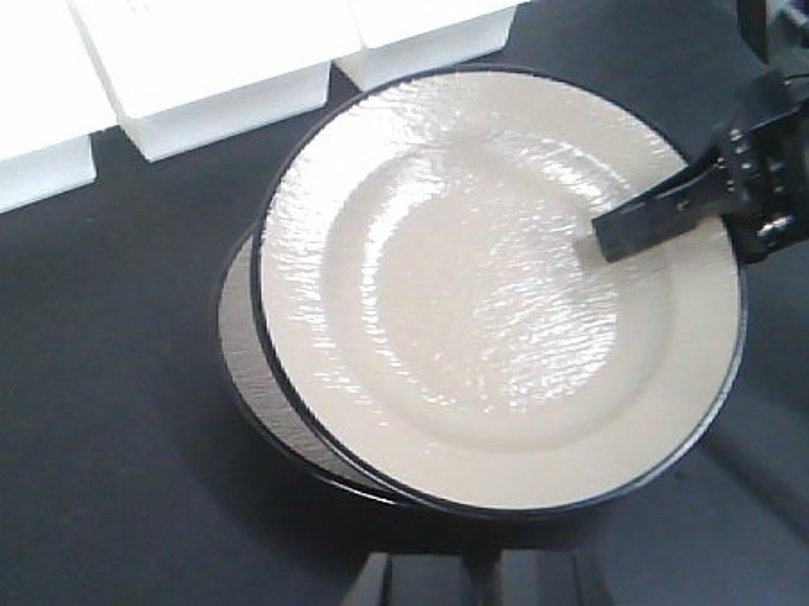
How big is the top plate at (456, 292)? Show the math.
Real size ~ 21.5 cm
Edge pixels: (256, 292), (741, 292)
Size in pixels = 741 - 256 = 485 px
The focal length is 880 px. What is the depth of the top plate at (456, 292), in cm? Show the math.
Depth = focal length * real size / size in pixels = 880 * 21.5 / 485 = 39.0 cm
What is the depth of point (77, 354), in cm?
47.8
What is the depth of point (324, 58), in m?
0.568
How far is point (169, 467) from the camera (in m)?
0.442
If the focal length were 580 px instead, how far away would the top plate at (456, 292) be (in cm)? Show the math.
Depth = focal length * real size / size in pixels = 580 * 21.5 / 485 = 25.7 cm
